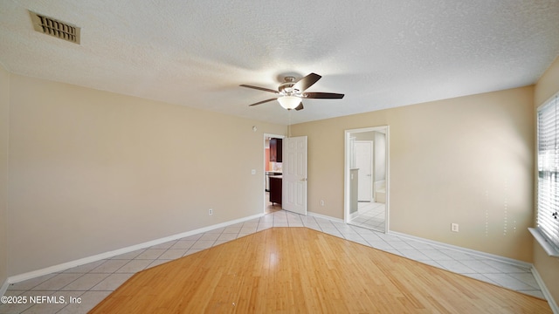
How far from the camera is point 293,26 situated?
1406 mm

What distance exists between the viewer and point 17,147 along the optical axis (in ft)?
7.27

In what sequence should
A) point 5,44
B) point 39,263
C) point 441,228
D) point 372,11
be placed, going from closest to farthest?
point 372,11, point 5,44, point 39,263, point 441,228

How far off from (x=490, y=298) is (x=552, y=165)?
1.59 metres

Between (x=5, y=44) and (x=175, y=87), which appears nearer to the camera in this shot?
(x=5, y=44)

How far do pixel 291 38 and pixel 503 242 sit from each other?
3.89 meters

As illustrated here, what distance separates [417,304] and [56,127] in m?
4.74

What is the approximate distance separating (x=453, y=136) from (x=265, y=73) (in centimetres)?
316

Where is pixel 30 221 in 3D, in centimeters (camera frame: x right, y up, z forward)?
(-304, -79, 226)

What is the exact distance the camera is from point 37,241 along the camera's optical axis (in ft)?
7.51

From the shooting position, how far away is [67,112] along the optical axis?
2490 millimetres

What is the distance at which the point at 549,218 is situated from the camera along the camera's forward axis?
204 cm

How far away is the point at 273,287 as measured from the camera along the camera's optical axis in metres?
2.16

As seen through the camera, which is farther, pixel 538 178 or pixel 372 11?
pixel 538 178

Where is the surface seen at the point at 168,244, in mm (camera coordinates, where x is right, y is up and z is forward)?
(-1922, -1515, 3201)

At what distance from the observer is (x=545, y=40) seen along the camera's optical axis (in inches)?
60.8

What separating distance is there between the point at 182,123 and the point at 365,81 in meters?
3.17

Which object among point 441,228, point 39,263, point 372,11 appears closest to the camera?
point 372,11

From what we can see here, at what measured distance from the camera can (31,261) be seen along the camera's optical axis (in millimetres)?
2252

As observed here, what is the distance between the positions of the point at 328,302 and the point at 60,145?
12.5 ft

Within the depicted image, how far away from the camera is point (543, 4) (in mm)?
1188

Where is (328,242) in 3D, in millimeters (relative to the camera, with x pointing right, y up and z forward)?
(881, -1535, 3311)
